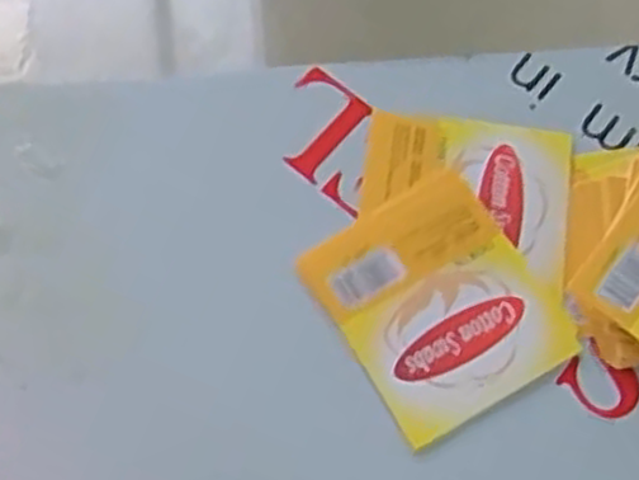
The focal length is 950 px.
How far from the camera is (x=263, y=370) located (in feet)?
0.609

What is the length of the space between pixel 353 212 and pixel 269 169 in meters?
0.020

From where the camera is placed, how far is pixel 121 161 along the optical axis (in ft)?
0.652

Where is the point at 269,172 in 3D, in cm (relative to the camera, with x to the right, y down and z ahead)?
(-1.1, -1.4, 20.1)

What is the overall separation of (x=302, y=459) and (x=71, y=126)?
8.5cm

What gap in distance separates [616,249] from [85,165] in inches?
4.35

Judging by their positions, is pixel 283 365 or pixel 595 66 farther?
pixel 595 66

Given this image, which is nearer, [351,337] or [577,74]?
[351,337]

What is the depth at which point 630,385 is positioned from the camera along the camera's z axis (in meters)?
0.185

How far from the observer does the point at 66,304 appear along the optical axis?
0.619 ft

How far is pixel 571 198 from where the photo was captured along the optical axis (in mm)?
199

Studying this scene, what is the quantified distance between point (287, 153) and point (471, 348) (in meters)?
0.056

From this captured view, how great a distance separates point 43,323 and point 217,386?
3.7 cm

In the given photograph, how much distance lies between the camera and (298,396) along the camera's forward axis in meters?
0.183

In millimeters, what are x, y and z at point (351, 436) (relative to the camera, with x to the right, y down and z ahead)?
(6, 37, 180)

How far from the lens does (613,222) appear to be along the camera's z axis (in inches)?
7.64

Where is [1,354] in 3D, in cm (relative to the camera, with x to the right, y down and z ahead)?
(-6.2, 2.2, 18.6)

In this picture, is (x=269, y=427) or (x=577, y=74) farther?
(x=577, y=74)

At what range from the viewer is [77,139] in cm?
20.0

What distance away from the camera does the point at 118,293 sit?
0.189 meters
